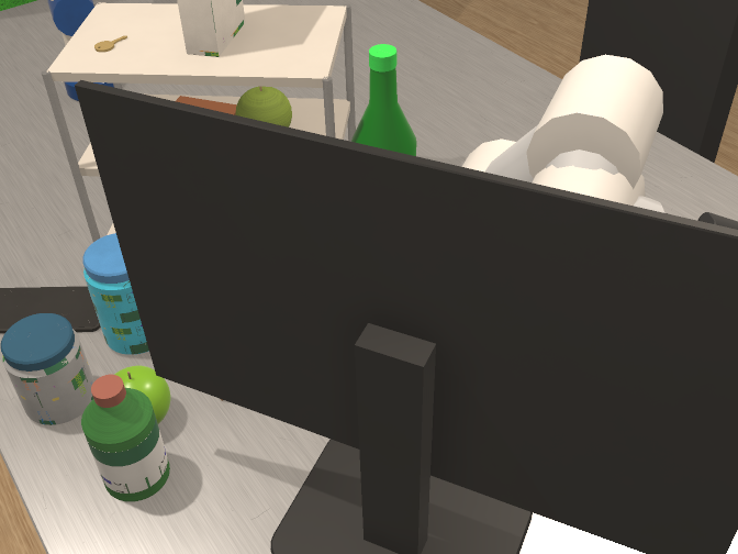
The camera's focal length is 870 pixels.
### distance camera the phone at x=33, y=301
Use cm.
That's 108.0 centimetres.

### Which lies at a shorter distance from the camera: the jar at x=47, y=368 or pixel x=692, y=525?
Pixel x=692, y=525 is in front.

### quick q: pixel x=663, y=264 farther from cam than the bottle at x=125, y=440?
no

### What is the depth value of pixel x=457, y=543 in cm?
82.0 centimetres.

